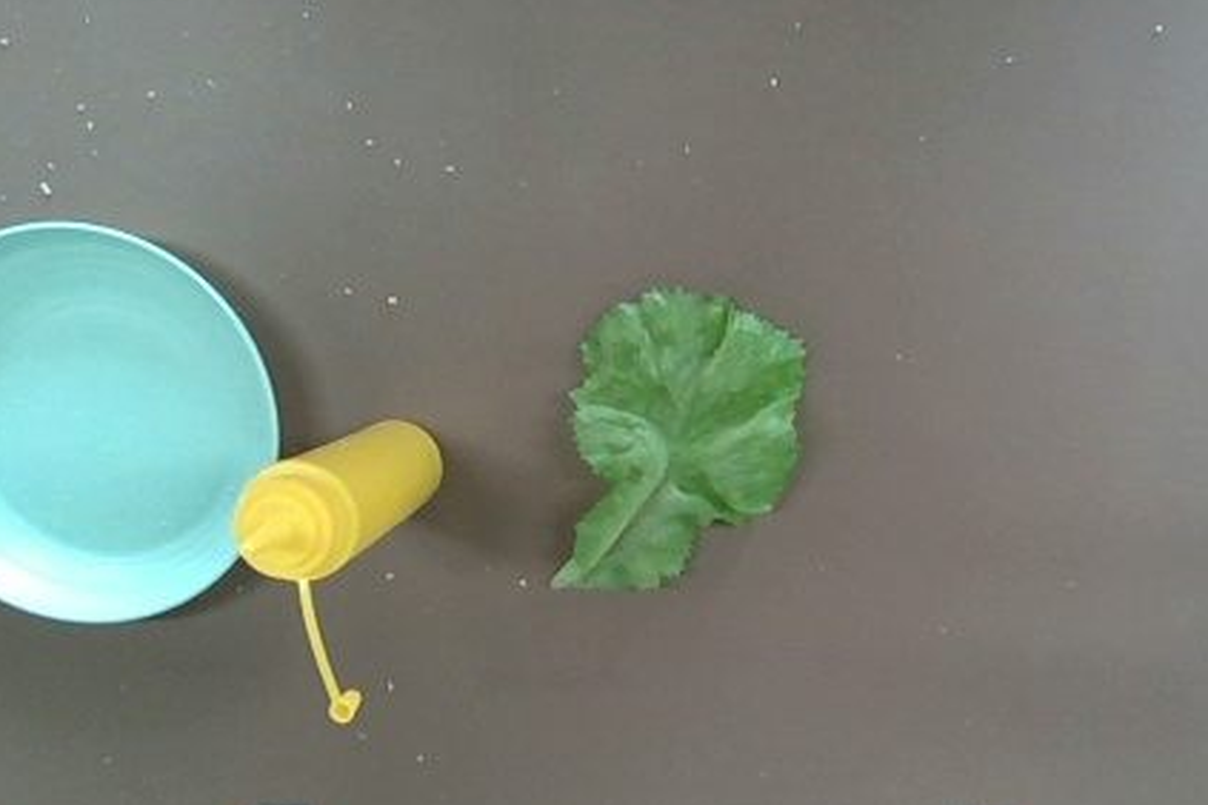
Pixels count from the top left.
**If you average the pixel positions of the yellow squeeze bottle @ (318, 506) and the green lettuce leaf, is the result to the left or right of the green lettuce leaf? Return JSON.**
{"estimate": "left"}

**Which arrow key, left or right, moves a cursor on this image from the green lettuce leaf toward the yellow squeeze bottle @ (318, 506)? Return JSON.**
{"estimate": "left"}

**Would you be wrong to say the mint green plate @ (75, 403) is in neither the centre nor the left of the picture? Return JSON.**
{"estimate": "yes"}

